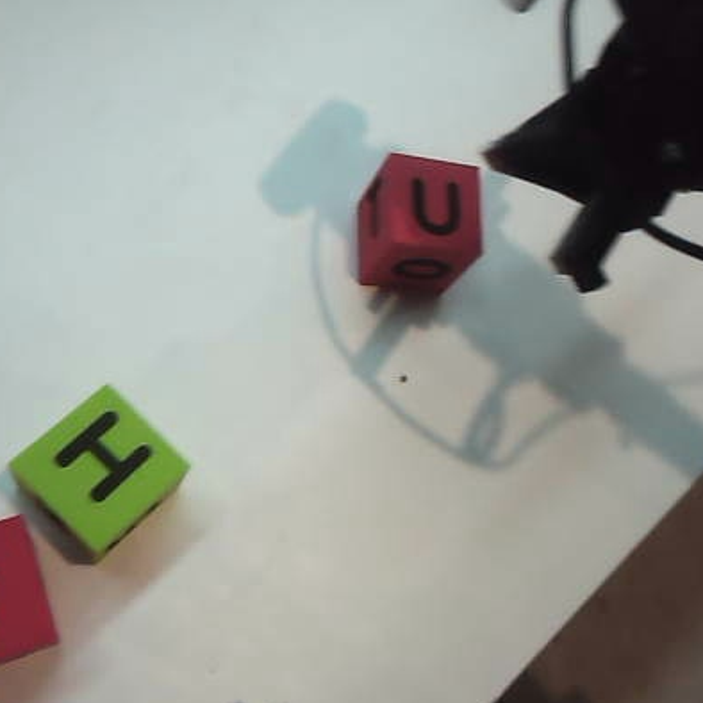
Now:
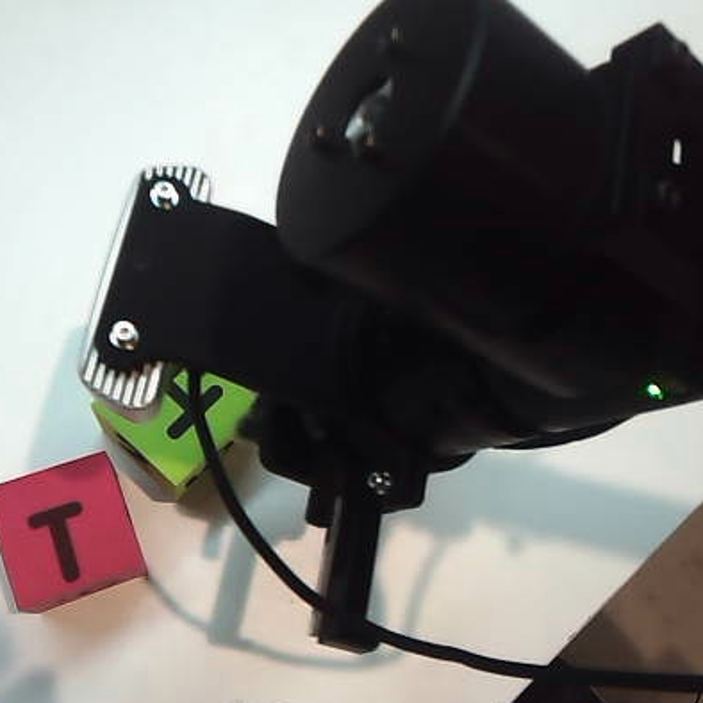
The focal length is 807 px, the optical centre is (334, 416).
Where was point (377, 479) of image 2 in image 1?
moved
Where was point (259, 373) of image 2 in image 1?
moved
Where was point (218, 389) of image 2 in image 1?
[146, 450]
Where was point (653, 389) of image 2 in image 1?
moved
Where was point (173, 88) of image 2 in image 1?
[104, 132]
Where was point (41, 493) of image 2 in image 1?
out of view
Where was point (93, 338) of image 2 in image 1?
moved
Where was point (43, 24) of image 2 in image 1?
out of view
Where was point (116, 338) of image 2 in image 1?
moved
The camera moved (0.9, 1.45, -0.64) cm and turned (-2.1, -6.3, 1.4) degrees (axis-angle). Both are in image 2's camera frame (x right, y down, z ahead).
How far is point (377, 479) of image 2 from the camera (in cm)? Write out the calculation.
Match in image 1: it moved, so can't triangulate
Depth by eye ≈ 25.6 cm
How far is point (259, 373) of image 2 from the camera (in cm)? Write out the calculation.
Match in image 1: it moved, so can't triangulate
Depth by eye ≈ 23.2 cm
